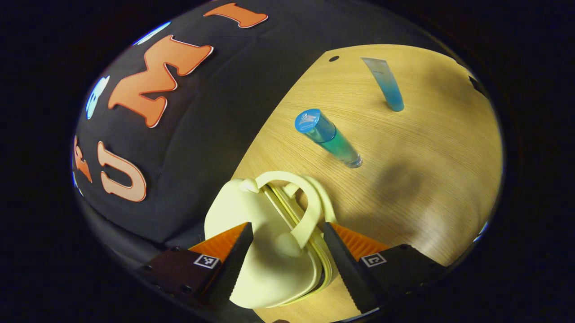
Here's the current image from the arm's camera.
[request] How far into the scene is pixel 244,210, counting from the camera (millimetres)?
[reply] 201 mm or so.
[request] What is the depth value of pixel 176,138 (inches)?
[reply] 16.4 in, roughly.
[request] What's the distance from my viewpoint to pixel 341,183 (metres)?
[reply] Pixel 341,183 sits about 0.275 m away.
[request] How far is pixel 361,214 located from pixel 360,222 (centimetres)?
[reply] The distance is about 1.8 cm.
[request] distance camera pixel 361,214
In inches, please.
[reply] About 8.6 in from the camera.
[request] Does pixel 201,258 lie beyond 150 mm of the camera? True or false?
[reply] False.
